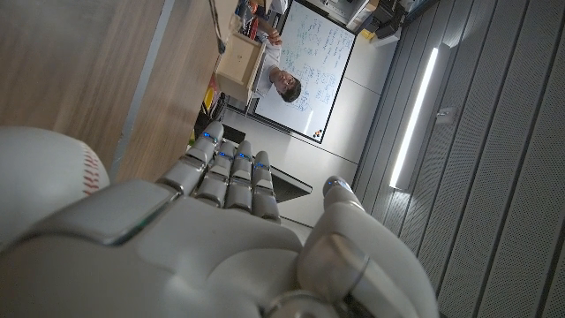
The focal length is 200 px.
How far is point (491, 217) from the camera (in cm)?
112.6
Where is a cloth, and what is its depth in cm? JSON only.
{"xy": [275, 52], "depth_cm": 160.4}
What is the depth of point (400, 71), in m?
2.234
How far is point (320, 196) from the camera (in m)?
2.376
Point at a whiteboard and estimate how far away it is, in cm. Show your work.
Position in the image: (319, 41)
Opposite edges: (287, 127), (325, 18)
Apparent size = sqrt((325 - 287)**2 + (127 - 18)**2) = 115 px
True size ~ 114.2 cm
Distance = focal length * true size / apparent size = 200 * 114.2 / 115 = 198.6 cm
